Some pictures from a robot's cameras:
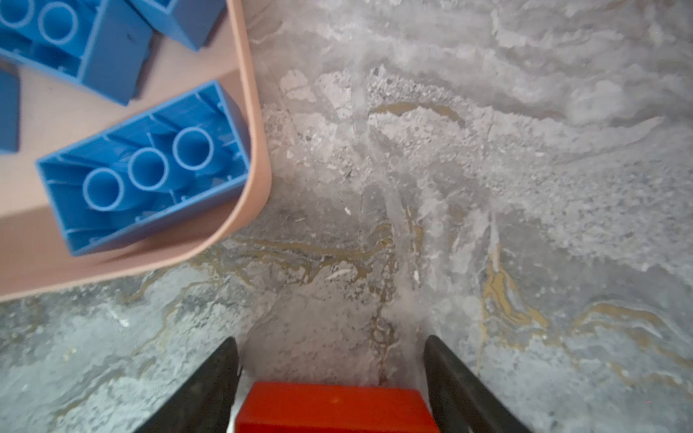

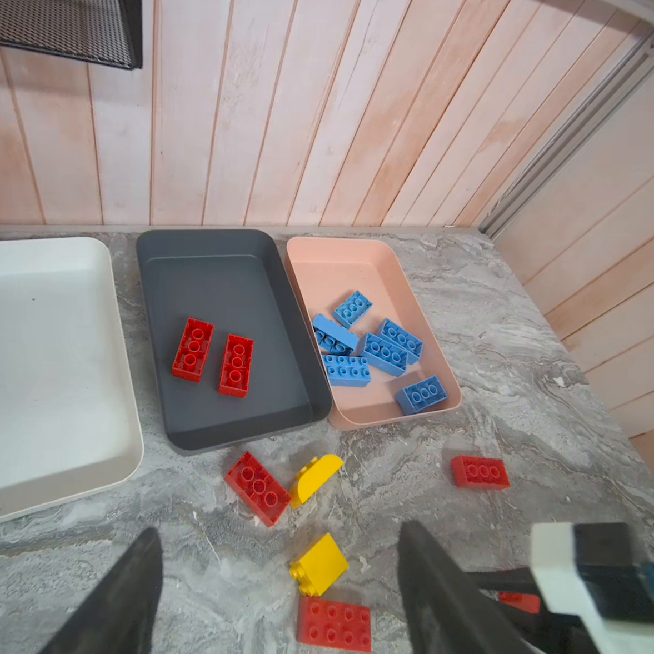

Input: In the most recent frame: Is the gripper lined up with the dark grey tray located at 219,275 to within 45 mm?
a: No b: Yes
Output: a: No
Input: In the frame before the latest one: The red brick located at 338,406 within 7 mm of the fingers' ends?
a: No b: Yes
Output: a: No
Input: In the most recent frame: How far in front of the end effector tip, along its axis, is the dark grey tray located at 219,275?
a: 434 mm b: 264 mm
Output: a: 434 mm
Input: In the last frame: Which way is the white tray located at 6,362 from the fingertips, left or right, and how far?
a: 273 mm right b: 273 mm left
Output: b: 273 mm left
